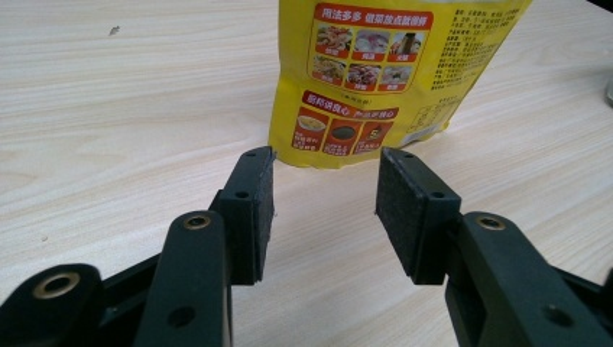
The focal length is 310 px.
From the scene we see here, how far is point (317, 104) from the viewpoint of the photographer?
158mm

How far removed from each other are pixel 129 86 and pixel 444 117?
0.210 meters

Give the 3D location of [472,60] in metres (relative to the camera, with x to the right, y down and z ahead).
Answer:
(0.084, -0.057, 0.156)

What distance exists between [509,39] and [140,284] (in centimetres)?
44.3

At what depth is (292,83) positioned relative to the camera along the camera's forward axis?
0.156 metres

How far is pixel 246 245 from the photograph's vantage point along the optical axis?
8.1 cm

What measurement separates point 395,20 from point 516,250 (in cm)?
10.0

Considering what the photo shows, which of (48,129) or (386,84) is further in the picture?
(48,129)

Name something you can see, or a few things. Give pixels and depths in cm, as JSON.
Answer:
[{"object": "yellow pouch", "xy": [383, 73], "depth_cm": 14.2}]

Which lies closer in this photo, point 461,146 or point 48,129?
point 48,129

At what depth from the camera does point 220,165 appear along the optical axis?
0.182m

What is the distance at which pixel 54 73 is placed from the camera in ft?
0.691

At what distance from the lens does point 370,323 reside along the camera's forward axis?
0.138 meters

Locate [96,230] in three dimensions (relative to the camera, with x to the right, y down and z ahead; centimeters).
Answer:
(-9.8, 2.7, 14.6)

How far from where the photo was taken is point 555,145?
24.5 cm

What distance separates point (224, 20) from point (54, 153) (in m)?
0.189

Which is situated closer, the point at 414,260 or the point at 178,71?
the point at 414,260

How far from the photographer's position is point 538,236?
0.603 ft
